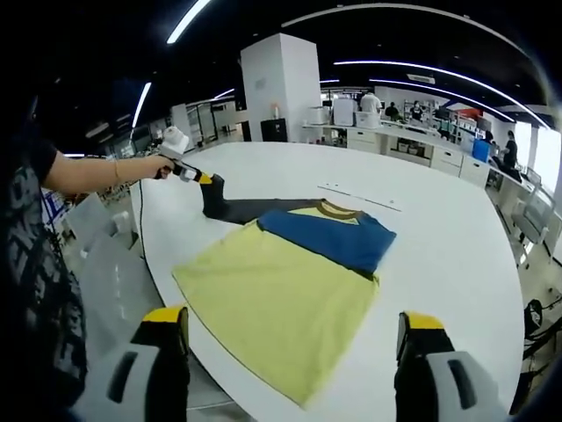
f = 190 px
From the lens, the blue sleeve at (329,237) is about 39.6 cm away.
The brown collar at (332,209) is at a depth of 49.3 cm.
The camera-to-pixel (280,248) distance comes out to 38.7 cm.
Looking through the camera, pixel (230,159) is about 108.9 cm away.
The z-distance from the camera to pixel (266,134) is 264.4 cm.
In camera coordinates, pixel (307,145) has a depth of 119.8 cm.
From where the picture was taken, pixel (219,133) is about 530.0 cm away.
